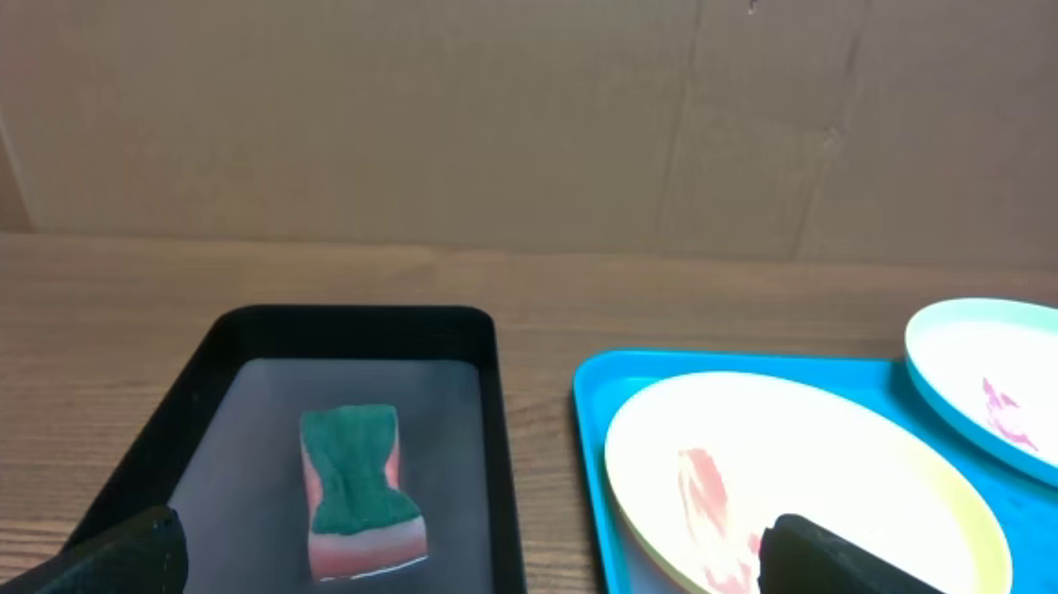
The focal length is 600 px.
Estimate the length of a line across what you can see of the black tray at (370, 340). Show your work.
Real size ≈ 19.1 cm
Edge pixels: (110, 480), (510, 480)
Size in pixels = 510 − 110 = 400 px
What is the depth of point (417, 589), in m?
0.27
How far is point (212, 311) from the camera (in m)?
0.50
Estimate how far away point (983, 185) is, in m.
0.57
